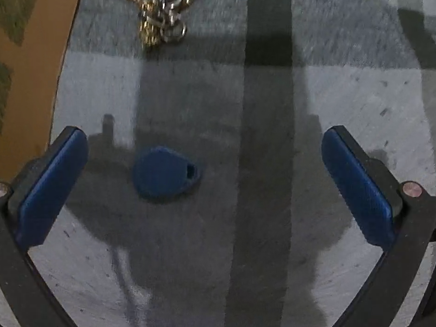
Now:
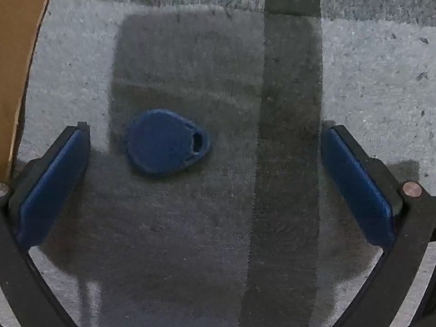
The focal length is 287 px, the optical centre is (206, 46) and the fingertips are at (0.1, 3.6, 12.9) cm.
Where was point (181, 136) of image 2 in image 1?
[177, 168]
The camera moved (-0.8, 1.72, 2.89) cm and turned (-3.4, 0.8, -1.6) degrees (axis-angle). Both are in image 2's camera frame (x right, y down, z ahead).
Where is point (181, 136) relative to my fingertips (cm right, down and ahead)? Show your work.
In image 1: (177, 168)
Lens distortion: too large to triangulate
Depth by eye ~ 10.3 cm
Right of the camera ~ -0.9 cm
Down from the camera ~ 3.4 cm
Offset = (right, down, depth) - fingertips = (-0.9, 3.4, 10.3) - (0.1, 3.6, 12.9) = (-1.0, -0.2, -2.6) cm
If I closed now, would that point be between the fingertips? yes
